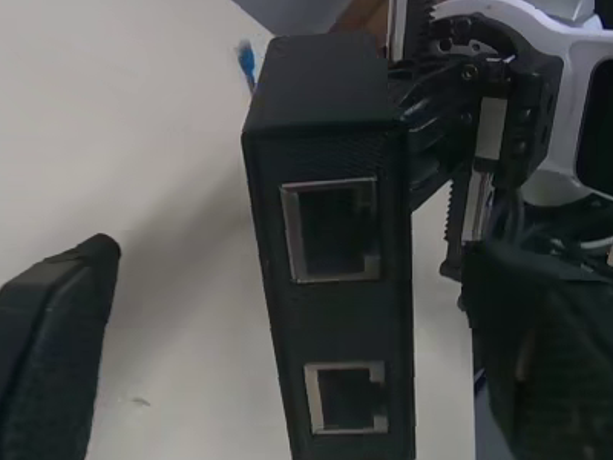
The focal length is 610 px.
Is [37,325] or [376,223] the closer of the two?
[37,325]

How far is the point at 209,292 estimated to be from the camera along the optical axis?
0.29m

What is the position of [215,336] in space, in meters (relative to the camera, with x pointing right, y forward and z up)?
(-0.040, 0.266, -0.047)

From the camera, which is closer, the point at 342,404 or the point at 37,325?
the point at 37,325

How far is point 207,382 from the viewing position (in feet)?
0.80

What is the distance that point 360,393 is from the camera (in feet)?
0.35

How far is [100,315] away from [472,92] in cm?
11.1

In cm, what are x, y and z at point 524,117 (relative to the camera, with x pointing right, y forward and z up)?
(5.4, 15.7, 2.8)

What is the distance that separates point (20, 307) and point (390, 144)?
0.183 ft

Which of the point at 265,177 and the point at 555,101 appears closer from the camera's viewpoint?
the point at 265,177

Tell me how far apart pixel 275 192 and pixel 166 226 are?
21.8 cm

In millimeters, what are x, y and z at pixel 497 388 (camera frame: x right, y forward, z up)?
(30, 101, -25)

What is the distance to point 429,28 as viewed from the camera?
0.17 metres

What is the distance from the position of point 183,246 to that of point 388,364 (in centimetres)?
20.7

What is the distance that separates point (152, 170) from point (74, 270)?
9.77 inches

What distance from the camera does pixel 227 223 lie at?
0.34 meters

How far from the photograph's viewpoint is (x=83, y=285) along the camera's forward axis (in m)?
0.08

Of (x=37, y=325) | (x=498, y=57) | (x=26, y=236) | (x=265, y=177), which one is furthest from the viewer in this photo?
(x=26, y=236)

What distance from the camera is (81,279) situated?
0.08 metres

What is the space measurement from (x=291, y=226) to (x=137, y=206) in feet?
0.71

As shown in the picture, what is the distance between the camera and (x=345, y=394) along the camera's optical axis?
0.354ft

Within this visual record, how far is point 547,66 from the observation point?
0.16 m

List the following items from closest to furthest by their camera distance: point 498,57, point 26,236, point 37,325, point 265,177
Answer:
point 37,325 < point 265,177 < point 498,57 < point 26,236
